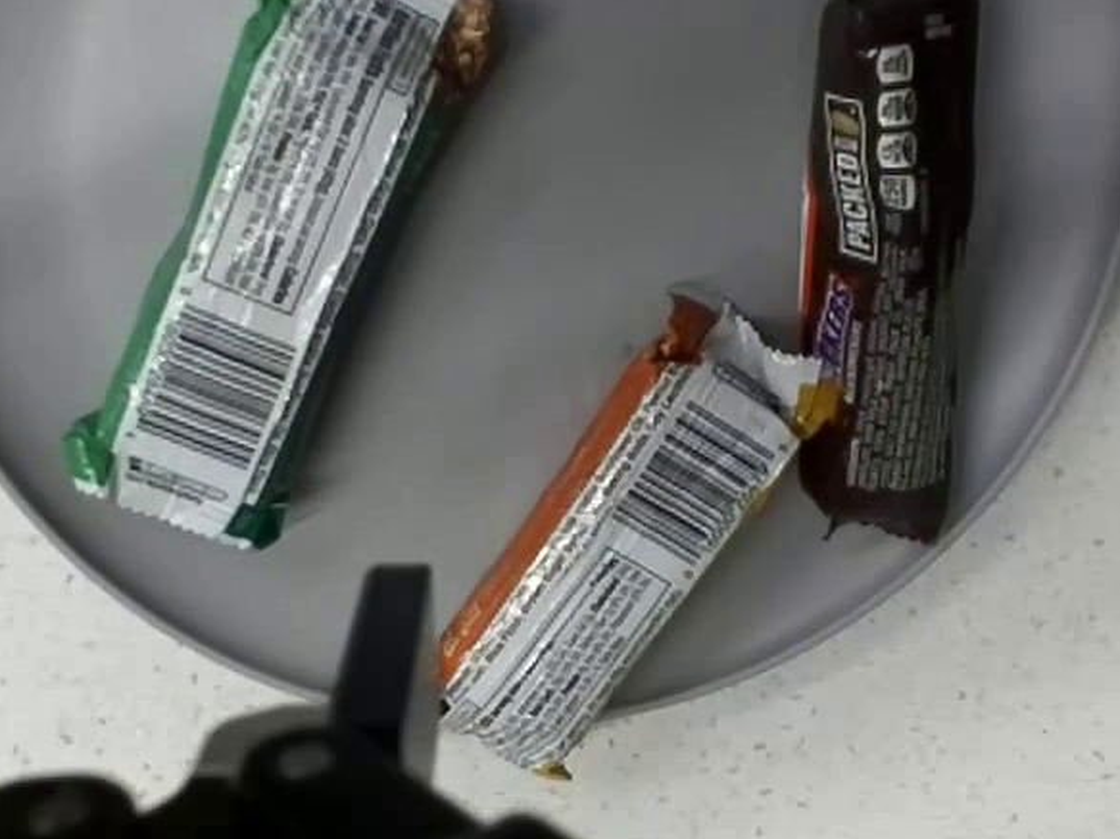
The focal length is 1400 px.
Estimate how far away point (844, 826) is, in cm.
39.9
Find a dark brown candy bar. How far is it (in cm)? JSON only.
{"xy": [898, 27], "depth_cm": 27.7}
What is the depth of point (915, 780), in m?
0.395
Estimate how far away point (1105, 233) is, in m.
0.313
